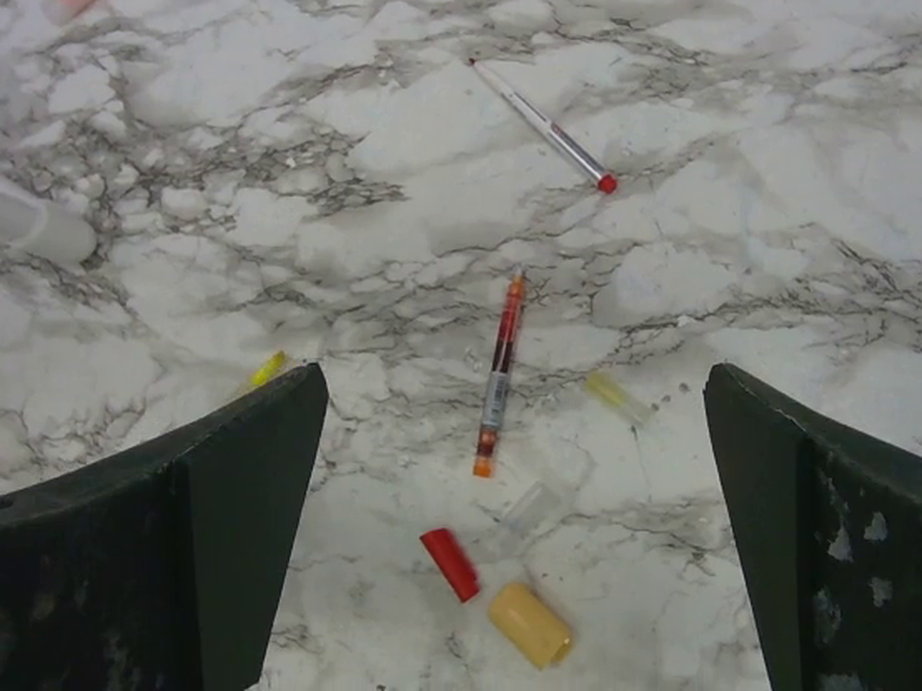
**Is the tool tip left of the pale yellow cap seen at (616, 397)? True or false?**
True.

**Is the tool tip left of the red cap seen at (448, 563)? True or false?**
False.

**Is the tool tip left of the red-orange pen seen at (500, 372)? True or false?**
False.

**distance from fingertips to the yellow-orange cap seen at (530, 625)?**
229 mm.

**If the gripper moves 90 mm in the direction it points, is it still short of the pale yellow cap seen at (616, 397), or not? True or false?**
True.

**In the direction the gripper is pointing, how far off is the red-orange pen seen at (500, 372)?**
124 mm.

